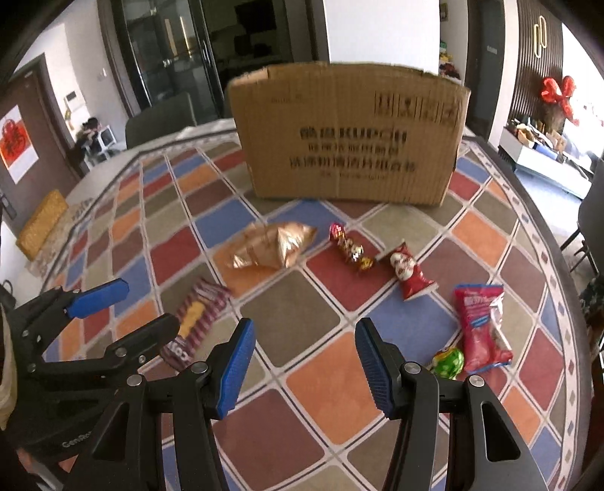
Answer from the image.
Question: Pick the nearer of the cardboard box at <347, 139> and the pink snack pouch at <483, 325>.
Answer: The pink snack pouch sits closer.

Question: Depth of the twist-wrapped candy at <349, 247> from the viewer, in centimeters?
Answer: About 21 cm.

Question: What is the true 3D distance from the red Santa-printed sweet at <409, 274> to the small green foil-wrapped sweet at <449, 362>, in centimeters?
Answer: Roughly 8 cm.

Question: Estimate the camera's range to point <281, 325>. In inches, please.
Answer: Around 7 in.

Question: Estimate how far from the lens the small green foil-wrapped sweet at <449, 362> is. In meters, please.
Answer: It's about 0.13 m away.

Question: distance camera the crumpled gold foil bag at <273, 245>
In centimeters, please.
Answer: It's about 19 cm away.

